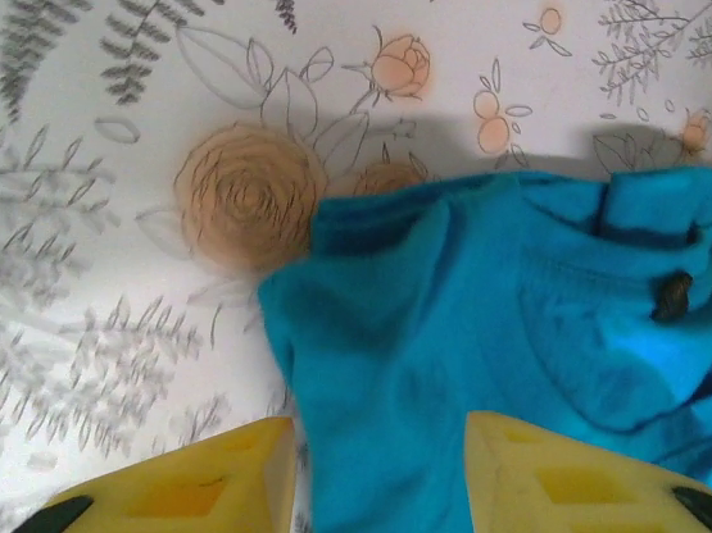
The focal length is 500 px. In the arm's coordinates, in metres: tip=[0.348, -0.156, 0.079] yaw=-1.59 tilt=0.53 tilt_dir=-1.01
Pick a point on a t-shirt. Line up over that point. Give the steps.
T-shirt: pixel (499, 294)
Going straight down, the gripper lands at: (324, 381)
Gap right in the picture ≈ 0.059 m
Gap up in the picture ≈ 0.013 m
Picture right, in the arm's axes = (cos(yaw), sin(yaw)) = (cos(-1.59), sin(-1.59)) = (-0.019, -1.000)
Picture up, in the arm's axes = (-sin(yaw), cos(yaw)) = (1.000, -0.019)
Move = gap right × picture right + gap up × picture up = 0.059 × (-0.019, -1.000) + 0.013 × (1.000, -0.019) = (0.012, -0.059) m
Goal = tip + move = (0.348, -0.156) + (0.012, -0.059) = (0.360, -0.215) m
Distance to move = √(0.012² + (-0.059)²) = 0.060 m
Lined up before the move (within 0.02 m)? 0.060 ≥ 0.02, so no
